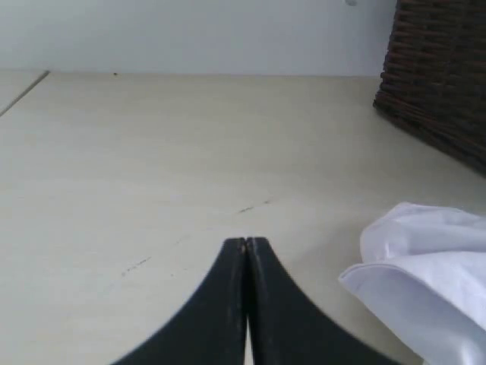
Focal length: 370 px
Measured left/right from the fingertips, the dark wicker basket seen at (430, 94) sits 9.0 inches to the right.
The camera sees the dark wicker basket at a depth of 18.1 inches.
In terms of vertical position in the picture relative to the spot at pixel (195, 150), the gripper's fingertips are further down.
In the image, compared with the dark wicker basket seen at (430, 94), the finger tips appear lower.
